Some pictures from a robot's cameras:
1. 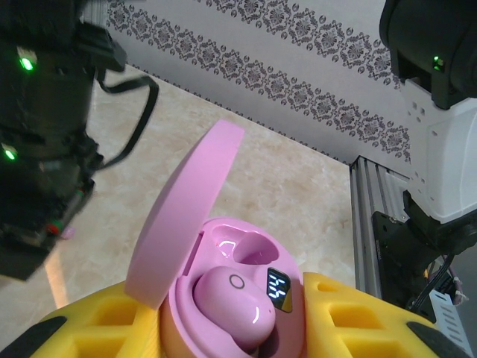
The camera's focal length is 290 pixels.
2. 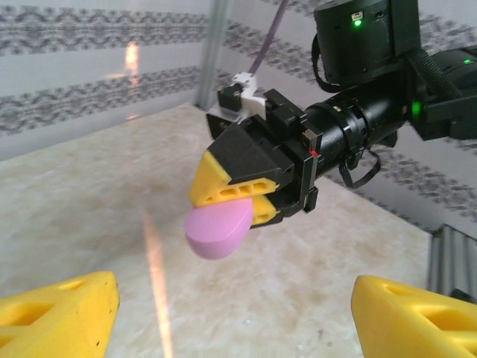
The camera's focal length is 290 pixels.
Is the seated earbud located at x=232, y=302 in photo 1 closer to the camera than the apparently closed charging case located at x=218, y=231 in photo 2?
yes
